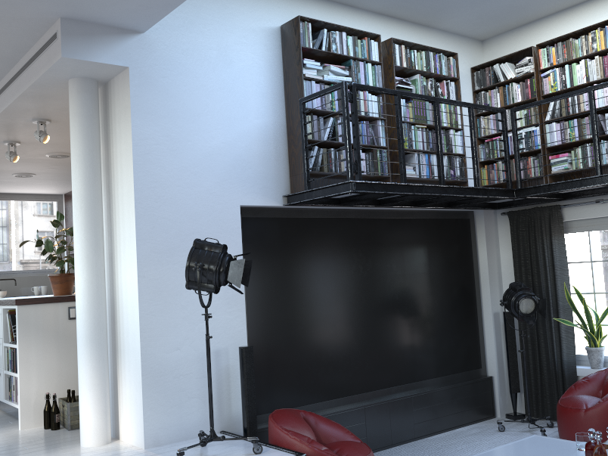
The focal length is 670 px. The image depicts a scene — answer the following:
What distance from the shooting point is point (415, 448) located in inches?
262

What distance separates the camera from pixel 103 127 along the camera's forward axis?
229 inches

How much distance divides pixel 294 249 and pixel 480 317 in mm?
2801

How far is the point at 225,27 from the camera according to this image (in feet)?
19.6

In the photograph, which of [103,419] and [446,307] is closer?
[103,419]

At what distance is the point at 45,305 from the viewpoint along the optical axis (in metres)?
6.42

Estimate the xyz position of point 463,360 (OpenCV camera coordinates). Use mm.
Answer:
(1818, 1510, 7643)

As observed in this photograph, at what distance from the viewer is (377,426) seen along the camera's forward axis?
21.9ft

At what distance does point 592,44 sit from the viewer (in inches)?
269

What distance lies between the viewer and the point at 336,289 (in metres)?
6.61

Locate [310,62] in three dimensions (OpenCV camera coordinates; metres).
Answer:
(0.06, -1.52, 6.13)

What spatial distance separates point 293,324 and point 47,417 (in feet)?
7.86

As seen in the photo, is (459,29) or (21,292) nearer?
(459,29)

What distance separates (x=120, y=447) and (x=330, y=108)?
3.45m

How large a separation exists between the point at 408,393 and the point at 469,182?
8.36ft

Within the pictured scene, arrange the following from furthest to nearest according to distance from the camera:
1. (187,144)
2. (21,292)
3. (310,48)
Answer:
(21,292) → (310,48) → (187,144)

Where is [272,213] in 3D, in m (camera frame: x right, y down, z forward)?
(-0.29, -0.13, 6.23)

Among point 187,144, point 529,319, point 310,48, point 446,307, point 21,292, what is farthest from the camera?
point 21,292

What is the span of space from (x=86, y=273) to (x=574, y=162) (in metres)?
4.96

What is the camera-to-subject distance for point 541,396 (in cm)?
749

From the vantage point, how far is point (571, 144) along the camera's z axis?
7076mm

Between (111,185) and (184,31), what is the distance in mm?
1454

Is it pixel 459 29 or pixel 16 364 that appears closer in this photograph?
pixel 16 364
